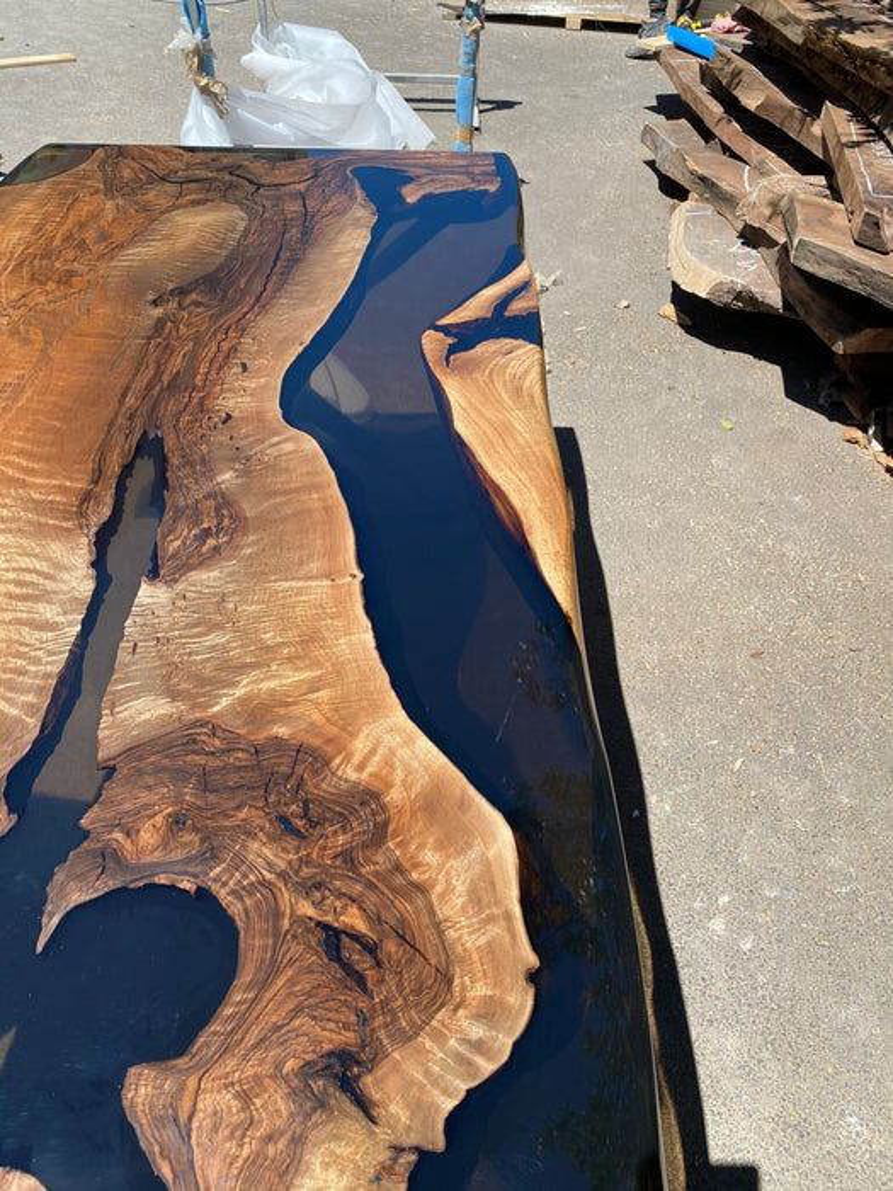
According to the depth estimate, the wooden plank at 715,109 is 388 centimeters from the camera.
